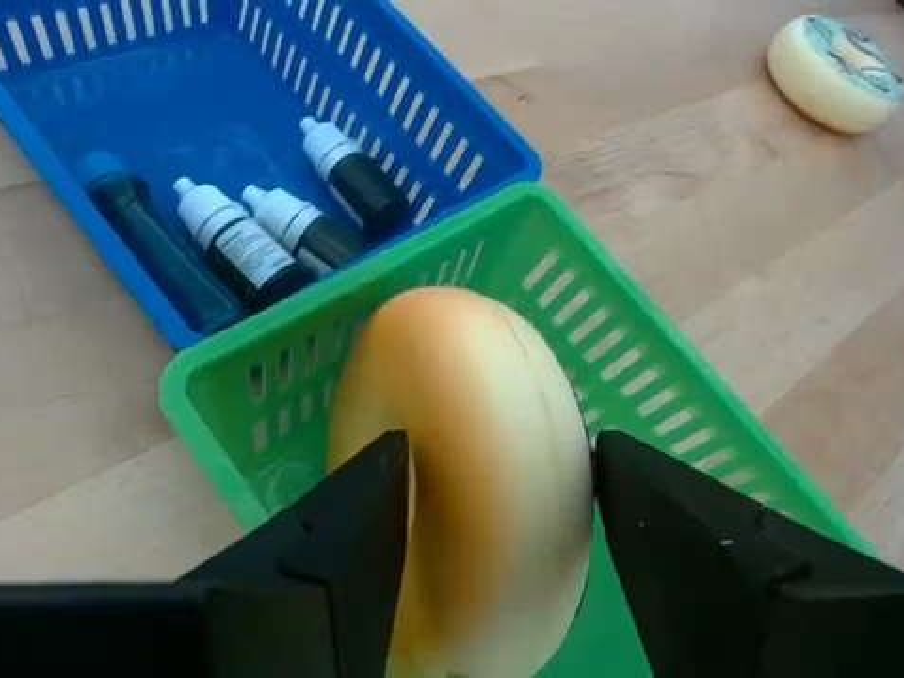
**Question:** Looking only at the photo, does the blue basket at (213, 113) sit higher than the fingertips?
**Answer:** Yes.

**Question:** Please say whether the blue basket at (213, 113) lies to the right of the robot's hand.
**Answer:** No

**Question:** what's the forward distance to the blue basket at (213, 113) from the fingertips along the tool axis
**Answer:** 133 mm ahead.

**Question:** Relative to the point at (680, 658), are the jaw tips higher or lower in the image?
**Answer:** The jaw tips are higher in the image.

